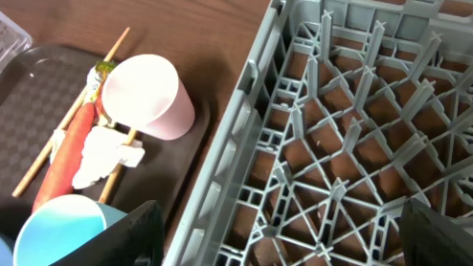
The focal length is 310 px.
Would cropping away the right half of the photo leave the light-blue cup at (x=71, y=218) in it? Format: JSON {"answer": "yes"}
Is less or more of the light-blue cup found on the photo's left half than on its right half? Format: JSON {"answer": "more"}
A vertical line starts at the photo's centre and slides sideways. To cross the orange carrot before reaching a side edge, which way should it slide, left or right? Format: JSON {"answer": "left"}
